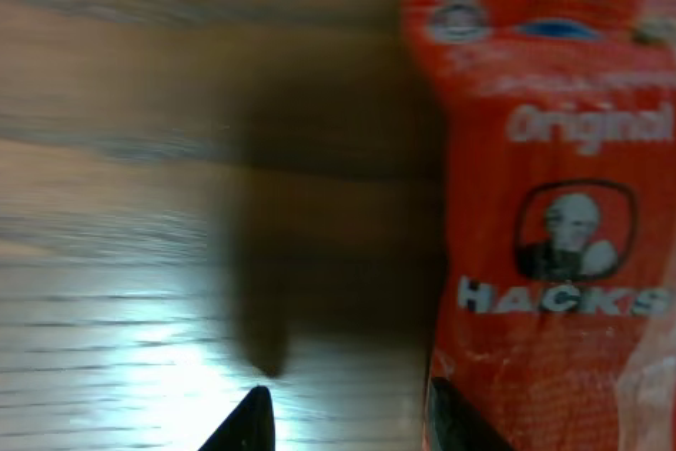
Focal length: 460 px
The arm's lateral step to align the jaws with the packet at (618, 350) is six centimetres to the right.
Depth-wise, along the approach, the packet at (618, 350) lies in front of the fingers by one centimetre.
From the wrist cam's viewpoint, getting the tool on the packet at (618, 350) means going up.
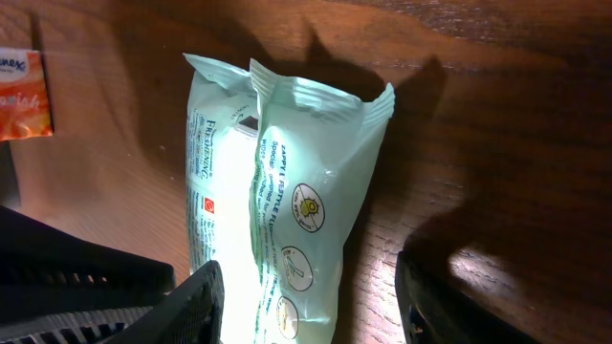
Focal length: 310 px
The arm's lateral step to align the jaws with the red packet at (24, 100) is twenty-four centimetres to the left.
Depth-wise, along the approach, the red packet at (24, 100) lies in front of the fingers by nineteen centimetres.
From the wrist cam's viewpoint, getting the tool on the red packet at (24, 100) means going up.
